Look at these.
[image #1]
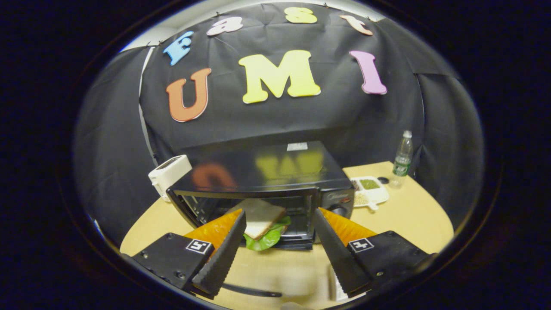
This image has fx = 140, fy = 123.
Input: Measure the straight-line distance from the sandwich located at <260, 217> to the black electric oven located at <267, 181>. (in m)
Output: 0.127
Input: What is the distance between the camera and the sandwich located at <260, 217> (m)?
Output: 0.278
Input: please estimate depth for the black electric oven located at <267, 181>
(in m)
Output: 0.214
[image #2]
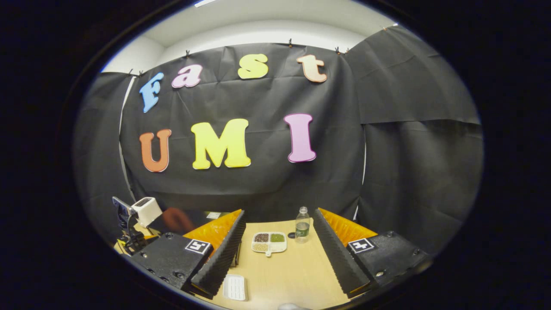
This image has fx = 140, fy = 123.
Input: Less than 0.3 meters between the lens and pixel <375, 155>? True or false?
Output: false
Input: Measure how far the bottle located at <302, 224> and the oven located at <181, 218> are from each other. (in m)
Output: 0.492
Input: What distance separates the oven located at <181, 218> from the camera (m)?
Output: 0.402
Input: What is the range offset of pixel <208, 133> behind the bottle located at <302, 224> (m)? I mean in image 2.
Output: 0.213
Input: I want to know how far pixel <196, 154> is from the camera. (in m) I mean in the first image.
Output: 0.600
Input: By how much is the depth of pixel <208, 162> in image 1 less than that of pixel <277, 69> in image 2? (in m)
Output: 0.366
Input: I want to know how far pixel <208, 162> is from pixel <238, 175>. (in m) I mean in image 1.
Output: 0.149
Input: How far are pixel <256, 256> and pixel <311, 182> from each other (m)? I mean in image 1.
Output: 0.241
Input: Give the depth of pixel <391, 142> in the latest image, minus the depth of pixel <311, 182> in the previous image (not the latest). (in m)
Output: 0.334
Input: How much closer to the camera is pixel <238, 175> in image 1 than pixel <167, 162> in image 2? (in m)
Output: 0.388
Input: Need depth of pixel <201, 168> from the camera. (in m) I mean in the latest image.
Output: 0.689
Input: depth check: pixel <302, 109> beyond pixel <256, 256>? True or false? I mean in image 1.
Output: true
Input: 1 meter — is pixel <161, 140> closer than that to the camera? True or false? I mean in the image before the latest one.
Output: true
